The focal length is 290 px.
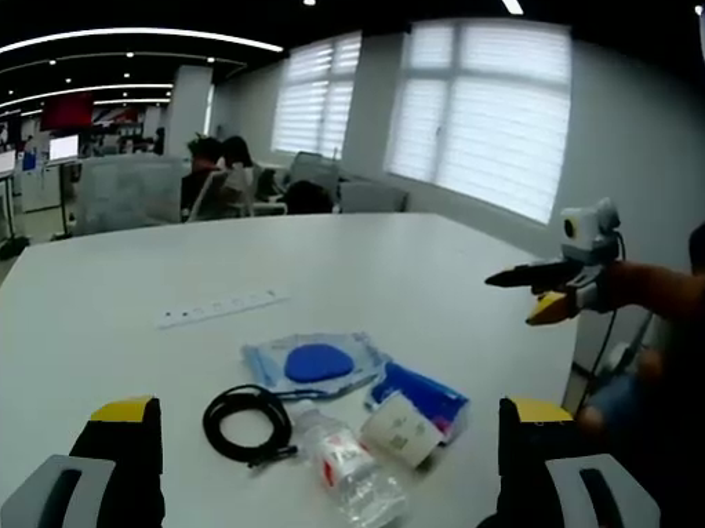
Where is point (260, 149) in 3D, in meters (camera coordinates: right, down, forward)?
(-1.558, -1.939, 4.516)

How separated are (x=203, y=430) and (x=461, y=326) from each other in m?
0.55

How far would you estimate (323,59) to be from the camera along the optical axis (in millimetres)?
3158

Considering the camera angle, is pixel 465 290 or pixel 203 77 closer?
pixel 465 290

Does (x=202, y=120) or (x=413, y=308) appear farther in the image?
(x=202, y=120)

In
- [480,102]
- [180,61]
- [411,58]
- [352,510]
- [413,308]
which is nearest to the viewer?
[352,510]

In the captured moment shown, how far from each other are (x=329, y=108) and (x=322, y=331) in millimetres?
3382

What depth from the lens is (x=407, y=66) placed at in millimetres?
2341

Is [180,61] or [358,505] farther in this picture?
[180,61]

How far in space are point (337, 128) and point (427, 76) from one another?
1.30 meters

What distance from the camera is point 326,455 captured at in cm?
26.8

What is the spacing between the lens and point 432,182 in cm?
242.2

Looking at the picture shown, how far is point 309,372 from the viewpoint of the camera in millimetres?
406

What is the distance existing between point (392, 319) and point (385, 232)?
64.4 cm

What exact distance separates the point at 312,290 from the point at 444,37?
2.69 m

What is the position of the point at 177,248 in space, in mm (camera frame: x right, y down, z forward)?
(-501, -43, 730)

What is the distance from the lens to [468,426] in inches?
14.29

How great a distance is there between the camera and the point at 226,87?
14.734ft

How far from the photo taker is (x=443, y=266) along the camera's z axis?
0.95m

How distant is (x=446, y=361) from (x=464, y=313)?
21.2 cm

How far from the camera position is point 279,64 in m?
3.88

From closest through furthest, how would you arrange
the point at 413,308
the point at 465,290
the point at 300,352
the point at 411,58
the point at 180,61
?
the point at 300,352 < the point at 413,308 < the point at 465,290 < the point at 411,58 < the point at 180,61

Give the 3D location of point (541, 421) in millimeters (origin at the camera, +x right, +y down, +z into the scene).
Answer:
(65, 54, 74)
